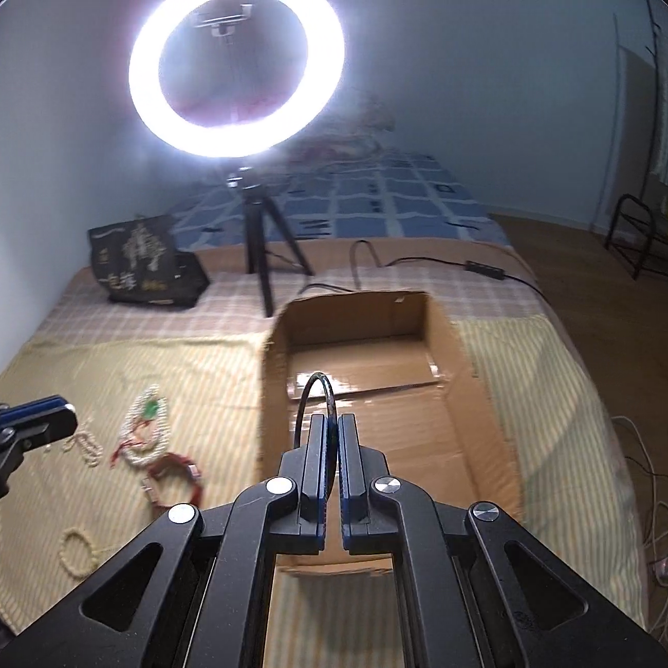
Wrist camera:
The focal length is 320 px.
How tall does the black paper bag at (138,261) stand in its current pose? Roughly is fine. 13 centimeters
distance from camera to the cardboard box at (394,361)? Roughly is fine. 34 centimeters
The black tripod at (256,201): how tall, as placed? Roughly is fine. 15 centimeters
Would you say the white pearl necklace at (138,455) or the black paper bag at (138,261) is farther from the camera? The black paper bag
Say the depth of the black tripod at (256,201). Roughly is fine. 38 centimeters
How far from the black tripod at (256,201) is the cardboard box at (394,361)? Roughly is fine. 27 centimeters
